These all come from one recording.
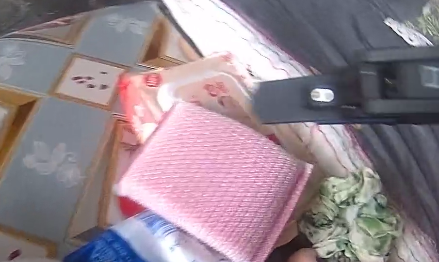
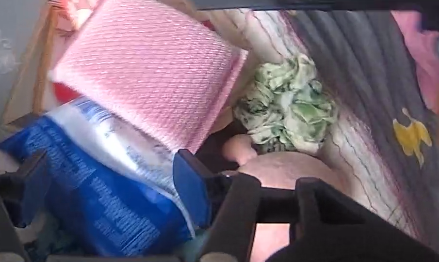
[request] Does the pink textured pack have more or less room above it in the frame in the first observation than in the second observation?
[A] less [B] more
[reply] [B]
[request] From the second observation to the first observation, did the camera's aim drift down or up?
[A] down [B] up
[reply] [B]
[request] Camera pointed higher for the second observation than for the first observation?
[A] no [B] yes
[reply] [A]
